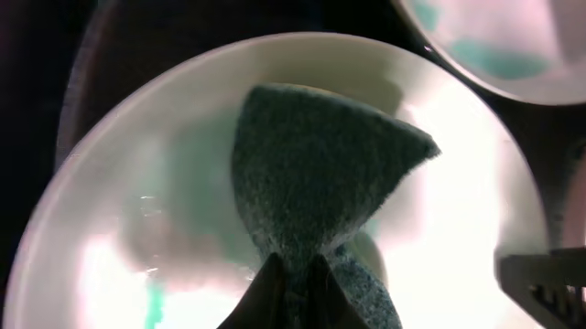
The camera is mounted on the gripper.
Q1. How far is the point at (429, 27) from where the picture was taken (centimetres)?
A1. 12.1 centimetres

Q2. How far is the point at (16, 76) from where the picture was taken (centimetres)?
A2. 9.2 centimetres

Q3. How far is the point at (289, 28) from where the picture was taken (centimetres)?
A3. 11.2 centimetres

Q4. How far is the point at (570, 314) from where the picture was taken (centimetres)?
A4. 10.7 centimetres

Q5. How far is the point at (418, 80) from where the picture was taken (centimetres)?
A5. 11.2 centimetres

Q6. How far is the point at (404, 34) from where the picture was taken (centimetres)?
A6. 12.2 centimetres

